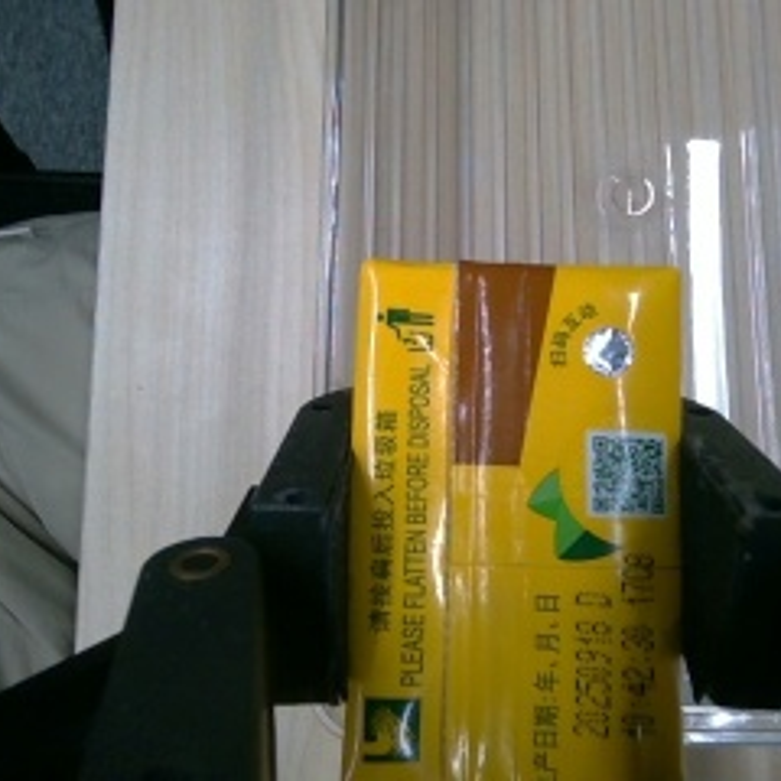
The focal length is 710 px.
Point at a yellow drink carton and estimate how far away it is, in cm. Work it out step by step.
Pixel: (519, 502)
Endpoints: (349, 520), (681, 520)
Apparent size = 681 - 349 = 332 px
Real size ≈ 3.4 cm
Depth = focal length * real size / apparent size = 710 * 3.4 / 332 = 7.3 cm
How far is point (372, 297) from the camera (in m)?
0.072
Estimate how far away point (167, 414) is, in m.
0.200
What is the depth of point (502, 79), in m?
0.218
